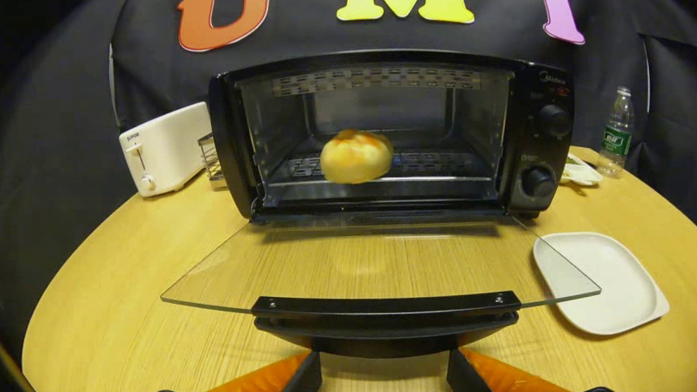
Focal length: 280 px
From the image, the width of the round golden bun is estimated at 0.063 m.
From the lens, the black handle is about 0.109 m away.
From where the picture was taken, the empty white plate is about 0.190 m away.
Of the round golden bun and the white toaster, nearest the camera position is the round golden bun.
